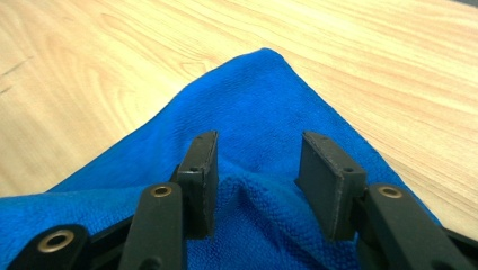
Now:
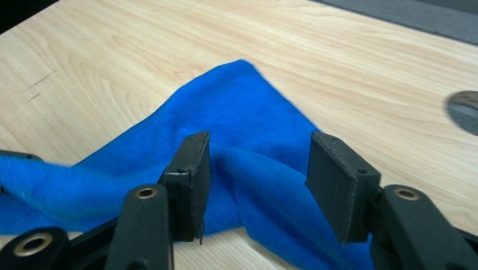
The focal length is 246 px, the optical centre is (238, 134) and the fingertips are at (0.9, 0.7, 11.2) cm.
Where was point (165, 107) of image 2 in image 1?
[168, 111]
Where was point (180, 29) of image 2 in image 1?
[187, 7]
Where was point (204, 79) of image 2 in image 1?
[219, 73]
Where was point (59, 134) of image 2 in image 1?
[32, 142]
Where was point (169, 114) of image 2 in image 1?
[174, 121]
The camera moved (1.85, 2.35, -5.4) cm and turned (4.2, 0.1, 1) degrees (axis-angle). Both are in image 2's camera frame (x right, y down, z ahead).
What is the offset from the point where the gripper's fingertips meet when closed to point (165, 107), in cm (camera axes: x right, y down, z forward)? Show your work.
In image 1: (168, 111)
Lens distortion: small
With the camera's turn undone = (168, 111) rotated by (-4.2, -0.1, -1) degrees = (168, 130)
Disparity in y = 130 - 107 = 23 px
Pixels from centre = 130 - 134 = -4 px
Depth = (focal length * move down - pixels from centre * move ahead) / disparity = (246 * 2.35 - (-4) * (-5.4)) / 23 = (578.1 - 21.6) / 23 = 556.5 / 23 = 24.2 cm
Right of the camera = (x - centre x) * depth / focal length = (165 - 238) * 24.2 / 246 = -7.2 cm
Down from the camera = (y - centre y) * depth / focal length = (107 - 134) * 24.2 / 246 = -2.7 cm
From the fingertips = (right, down, depth) - fingertips = (-7.2, -2.7, 24.2) - (0.9, 0.7, 11.2) = (-8.1, -3.4, 13.0) cm
Is that point where the fingertips would close? no
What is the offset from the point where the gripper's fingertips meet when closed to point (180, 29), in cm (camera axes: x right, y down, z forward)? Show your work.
In image 1: (187, 7)
Lens distortion: small
With the camera's turn undone = (187, 7) rotated by (-4.2, -0.1, -1) degrees = (186, 30)
Disparity in x = 186 - 180 = 6 px, too small to triangulate
Depth ~ 31.1 cm
Right of the camera = (x - centre x) * depth / focal length = (180 - 238) * 31.1 / 246 = -7.3 cm
Down from the camera = (y - centre y) * depth / focal length = (29 - 134) * 31.1 / 246 = -13.3 cm
From the fingertips = (right, down, depth) - fingertips = (-7.3, -13.3, 31.1) - (0.9, 0.7, 11.2) = (-8.2, -14.0, 19.9) cm
Is that point where the fingertips would close? no
